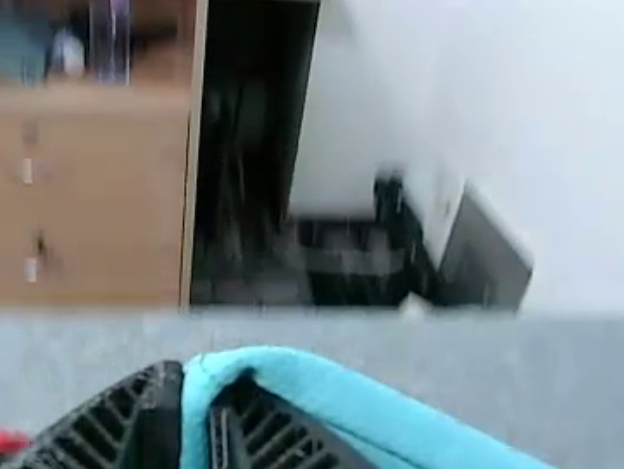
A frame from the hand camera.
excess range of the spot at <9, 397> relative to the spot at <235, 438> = 0.49 m
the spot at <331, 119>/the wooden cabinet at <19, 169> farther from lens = The spot at <331, 119>
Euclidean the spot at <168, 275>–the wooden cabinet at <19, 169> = 0.33 m
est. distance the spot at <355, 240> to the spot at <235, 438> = 1.84 m
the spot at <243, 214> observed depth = 2.01 m
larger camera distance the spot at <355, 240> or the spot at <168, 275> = The spot at <355, 240>
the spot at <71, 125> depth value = 1.27 m
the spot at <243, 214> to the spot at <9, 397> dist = 1.42 m
